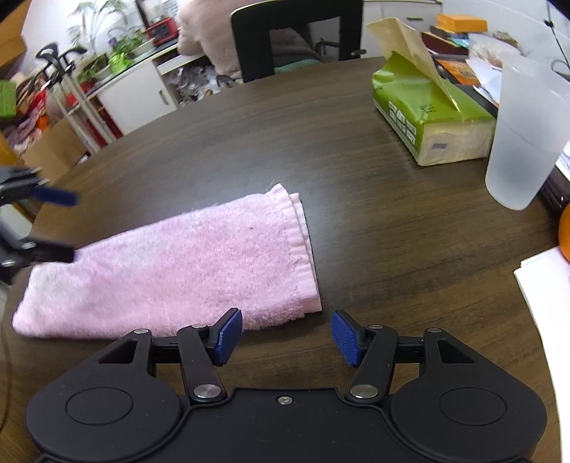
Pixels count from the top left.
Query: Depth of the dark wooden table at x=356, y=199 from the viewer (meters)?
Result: approximately 0.230 m
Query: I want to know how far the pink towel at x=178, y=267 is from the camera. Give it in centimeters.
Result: approximately 22.4 cm
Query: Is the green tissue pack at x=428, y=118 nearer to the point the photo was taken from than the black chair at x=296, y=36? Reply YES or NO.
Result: YES
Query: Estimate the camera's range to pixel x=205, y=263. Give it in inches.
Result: approximately 8.6 in
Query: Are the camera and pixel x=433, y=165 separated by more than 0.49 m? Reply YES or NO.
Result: NO
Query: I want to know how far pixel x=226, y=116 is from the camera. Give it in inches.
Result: approximately 14.7 in
